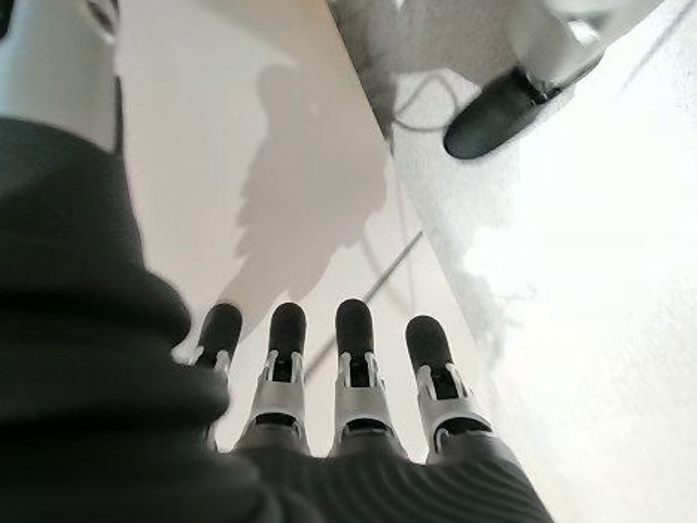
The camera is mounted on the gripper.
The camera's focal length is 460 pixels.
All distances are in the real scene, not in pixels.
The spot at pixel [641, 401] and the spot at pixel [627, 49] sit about 42.0 cm from each other.
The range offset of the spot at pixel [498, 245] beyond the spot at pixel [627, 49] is 9.3 cm.
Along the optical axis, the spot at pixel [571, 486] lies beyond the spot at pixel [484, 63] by 12.1 cm.
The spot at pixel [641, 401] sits 64.4 cm from the camera.
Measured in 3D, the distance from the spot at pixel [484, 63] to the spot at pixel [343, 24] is 18.8 cm.
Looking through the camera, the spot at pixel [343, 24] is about 60.3 cm away.
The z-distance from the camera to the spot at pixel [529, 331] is 65.5 cm.
